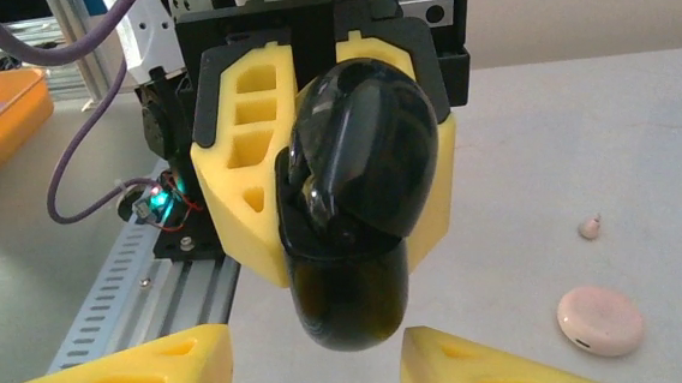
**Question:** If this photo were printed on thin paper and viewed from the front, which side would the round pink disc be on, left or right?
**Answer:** Right.

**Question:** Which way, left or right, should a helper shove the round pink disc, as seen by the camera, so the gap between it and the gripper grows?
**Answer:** Right.

